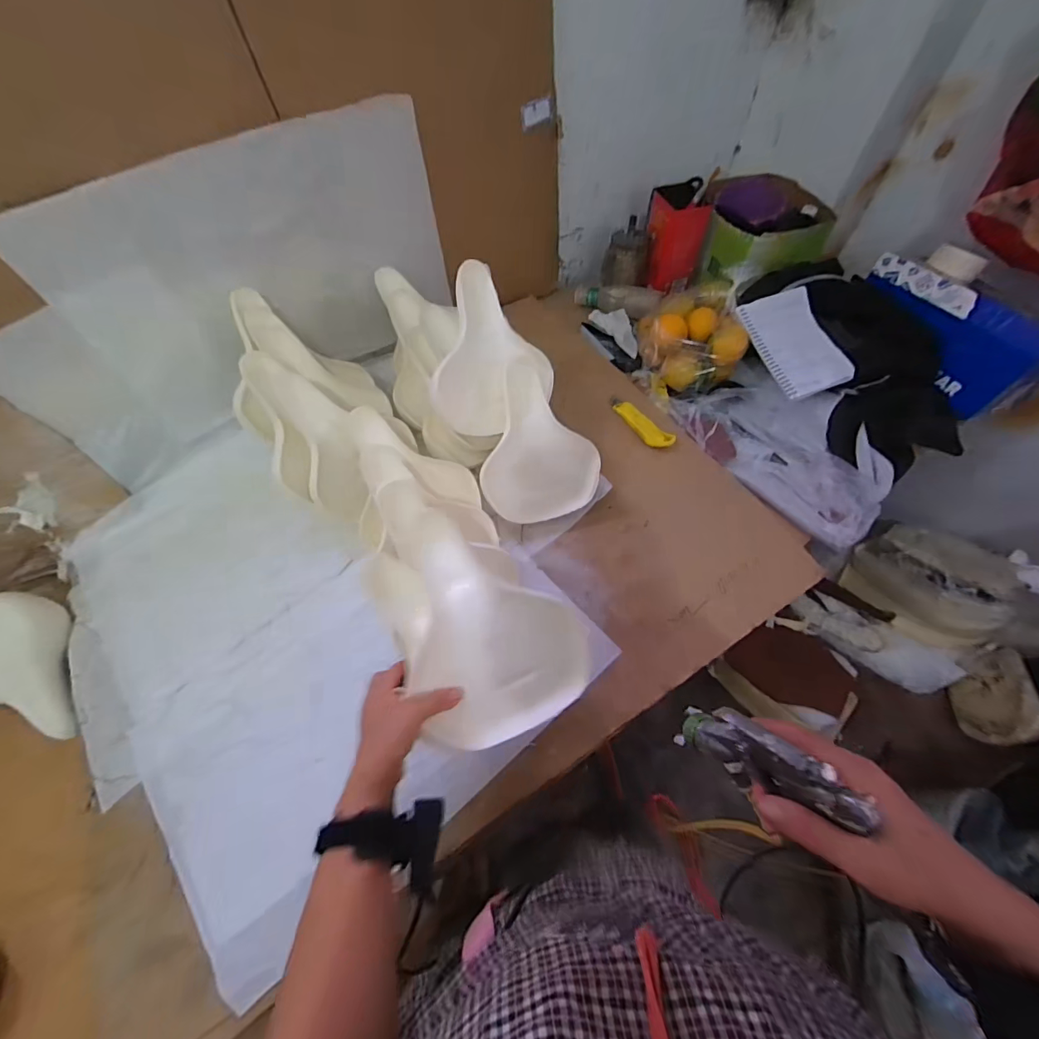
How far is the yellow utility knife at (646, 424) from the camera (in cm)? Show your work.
Edges: (611, 403), (671, 447)
Physical size across the line of sight ≈ 14.0 cm
Size in pixels = sqrt((671 - 611)^2 + (447 - 403)^2) = 74 px
Focal length ≈ 460 px
Depth = focal length * physical size / size in pixels = 460 * 14.0 / 74 = 87.0 cm
